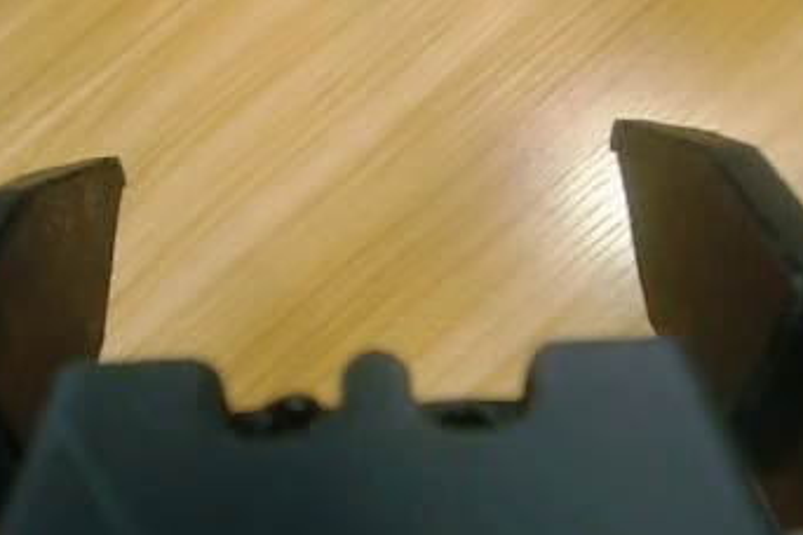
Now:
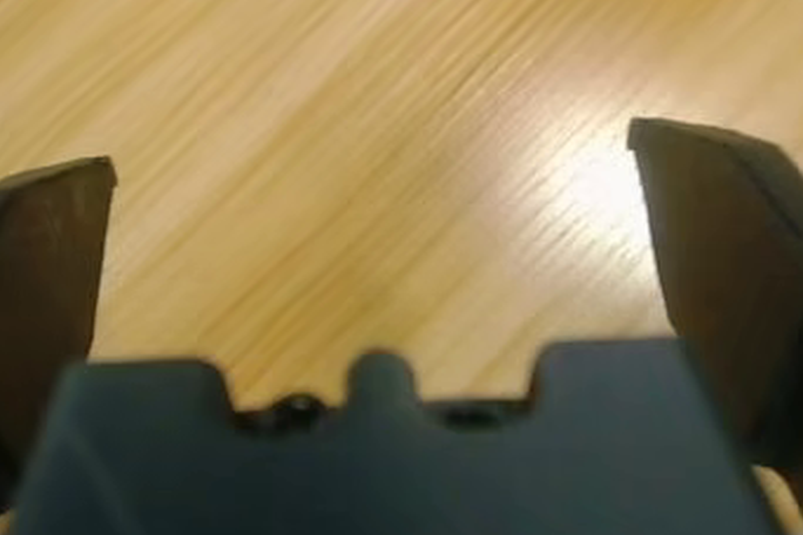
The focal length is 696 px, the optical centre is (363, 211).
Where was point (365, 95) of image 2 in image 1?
[467, 100]
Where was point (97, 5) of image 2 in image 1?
[259, 11]
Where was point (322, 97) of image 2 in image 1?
[433, 99]
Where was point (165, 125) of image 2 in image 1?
[307, 112]
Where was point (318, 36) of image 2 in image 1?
[433, 50]
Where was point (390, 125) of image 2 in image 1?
[486, 126]
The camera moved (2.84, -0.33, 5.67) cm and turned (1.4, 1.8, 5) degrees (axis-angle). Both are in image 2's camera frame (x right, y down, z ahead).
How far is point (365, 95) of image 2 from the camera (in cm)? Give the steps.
In image 1: (467, 100)
Lens distortion: small
With the camera's turn undone = (467, 100) rotated by (-1.4, -1.8, -5) degrees = (435, 110)
Shift in x = 435 - 365 = 70 px
Pixels from centre = 435 - 363 = 72 px
Depth = (focal length · move right - pixels from centre · move ahead) / shift = (696 · 2.84 - 72 · 5.67) / 70 = (1976.64 - 408.24) / 70 = 1568.4 / 70 = 22.4 cm
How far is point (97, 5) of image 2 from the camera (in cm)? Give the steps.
In image 1: (259, 11)
Lens distortion: small
With the camera's turn undone = (259, 11) rotated by (-1.4, -1.8, -5) degrees = (221, 39)
Shift in x = 221 - 97 = 124 px
Pixels from centre = 221 - 363 = -142 px
Depth = (focal length · move right - pixels from centre · move ahead) / shift = (696 · 2.84 - (-142) · 5.67) / 124 = (1976.64 - (-805.14)) / 124 = 2781.78 / 124 = 22.4 cm
